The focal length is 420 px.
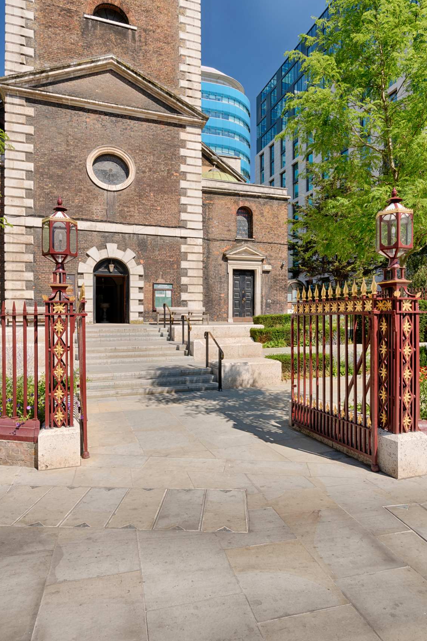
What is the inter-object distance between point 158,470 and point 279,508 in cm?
184

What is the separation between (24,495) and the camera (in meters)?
4.76

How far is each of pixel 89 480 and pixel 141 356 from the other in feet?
27.1

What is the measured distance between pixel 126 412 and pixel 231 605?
630cm

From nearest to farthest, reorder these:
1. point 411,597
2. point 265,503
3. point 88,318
point 411,597 → point 265,503 → point 88,318

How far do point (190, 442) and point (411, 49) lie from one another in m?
8.24

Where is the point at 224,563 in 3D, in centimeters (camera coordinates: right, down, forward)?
(9, 199, 342)

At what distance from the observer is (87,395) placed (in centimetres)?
1010

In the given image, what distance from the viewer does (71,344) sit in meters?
5.83

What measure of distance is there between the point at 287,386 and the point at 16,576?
30.5 feet

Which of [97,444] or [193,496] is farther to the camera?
[97,444]

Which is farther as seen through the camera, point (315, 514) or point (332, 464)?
point (332, 464)

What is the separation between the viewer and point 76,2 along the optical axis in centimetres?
1900

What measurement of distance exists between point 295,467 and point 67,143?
696 inches

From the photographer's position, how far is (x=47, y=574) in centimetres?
326

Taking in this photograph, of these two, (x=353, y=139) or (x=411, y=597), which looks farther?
(x=353, y=139)

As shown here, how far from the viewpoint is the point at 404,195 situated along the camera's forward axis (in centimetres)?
748

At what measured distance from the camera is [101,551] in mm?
3587

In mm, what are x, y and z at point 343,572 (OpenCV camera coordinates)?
(1024, 1979, 3273)

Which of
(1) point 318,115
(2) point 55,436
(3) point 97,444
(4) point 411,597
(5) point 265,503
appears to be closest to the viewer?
(4) point 411,597

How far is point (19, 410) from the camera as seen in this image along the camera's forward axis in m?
6.44

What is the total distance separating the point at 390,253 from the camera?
546cm

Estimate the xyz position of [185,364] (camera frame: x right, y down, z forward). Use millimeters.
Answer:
(-884, 1366, 12970)
